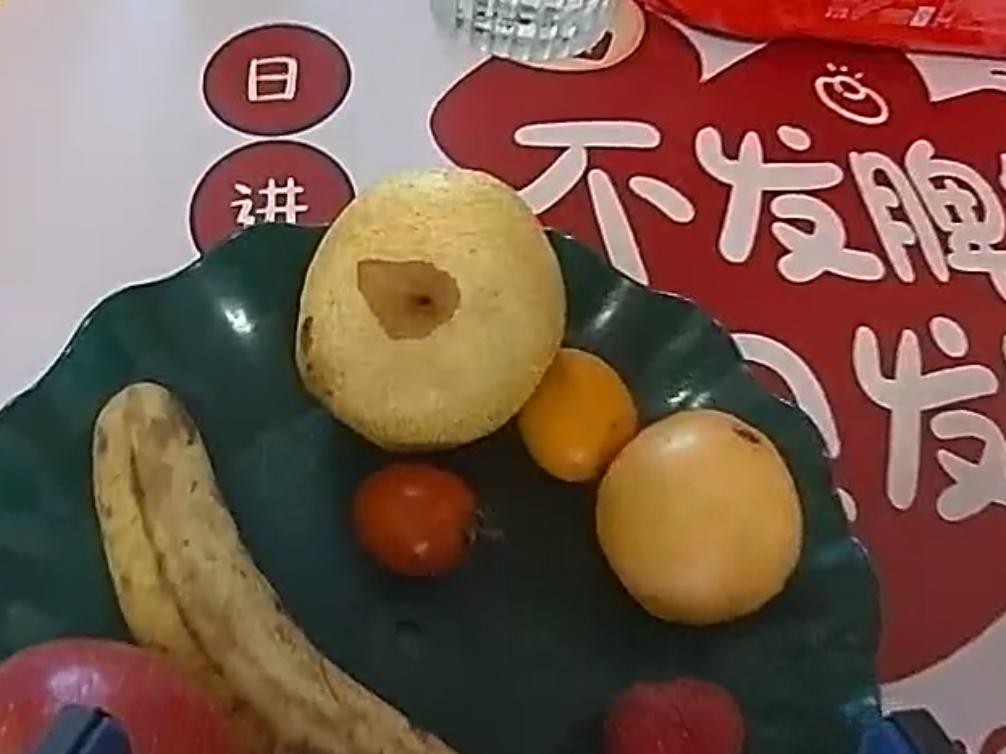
If I put my fingers on the left side of the round yellow fruit @ [701, 517], from the camera's view, are they between the round yellow fruit @ [701, 517] and the spotted banana @ [233, 622]?
Options: yes | no
Answer: yes
Scanning this photo from top to bottom, which of the round yellow fruit @ [701, 517] or the lychee @ [672, 735] do you reach last?
Options: the lychee | the round yellow fruit
Answer: the lychee
If you cut the photo vertically between the pale pear @ [430, 307] and the lychee @ [672, 735], would the lychee @ [672, 735] be on the right-hand piece?
Options: no | yes
Answer: yes
Trading the positions of the lychee @ [672, 735] and the pale pear @ [430, 307], which of them, the pale pear @ [430, 307] or the lychee @ [672, 735], moves to the right?
Options: the pale pear | the lychee
Answer: the pale pear
Putting the spotted banana @ [233, 622] into the spot the round yellow fruit @ [701, 517] currently occupies means moving it which way in the image, right or left?
Options: left | right
Answer: right
